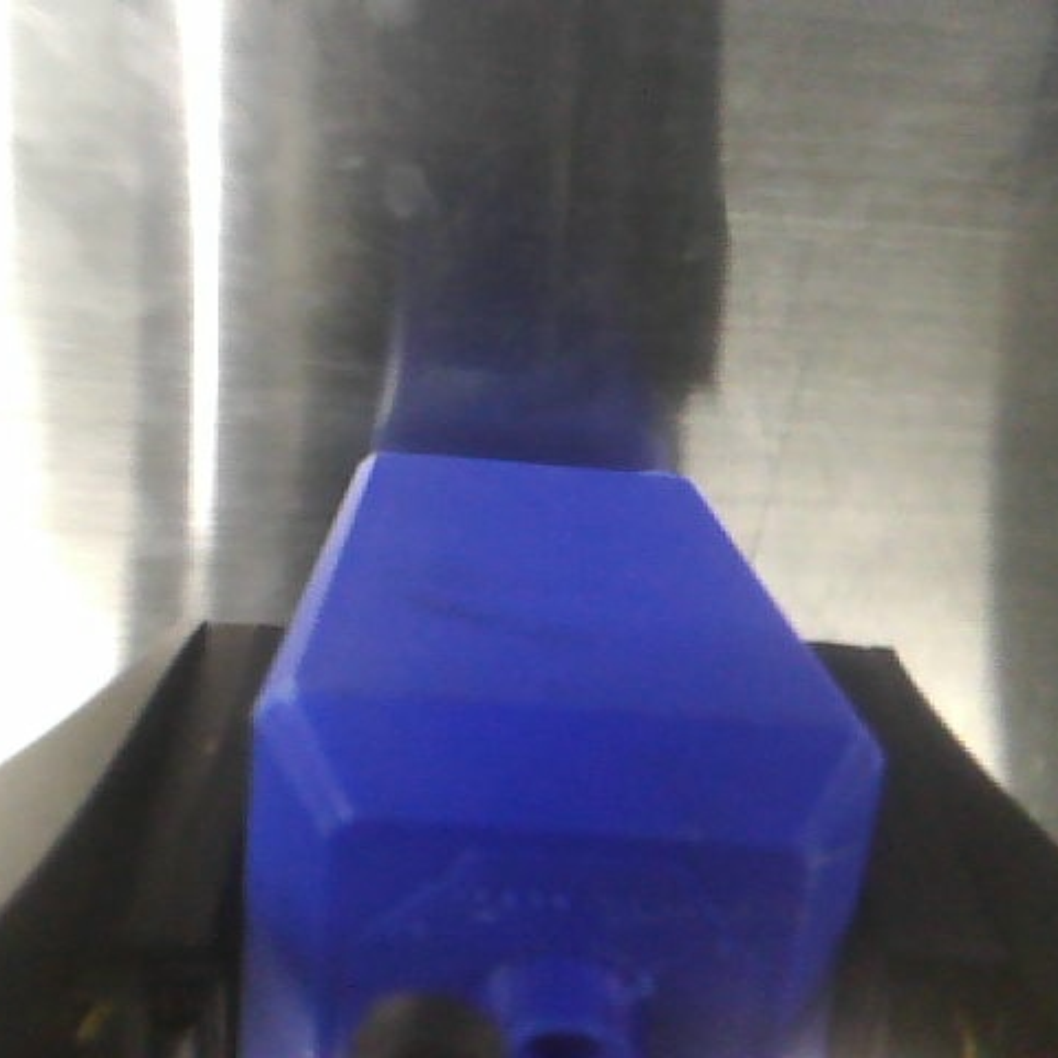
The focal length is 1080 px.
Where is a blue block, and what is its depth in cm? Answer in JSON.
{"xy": [567, 783], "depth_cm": 7.1}
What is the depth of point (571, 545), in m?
0.108
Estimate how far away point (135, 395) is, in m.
0.151
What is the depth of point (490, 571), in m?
0.099
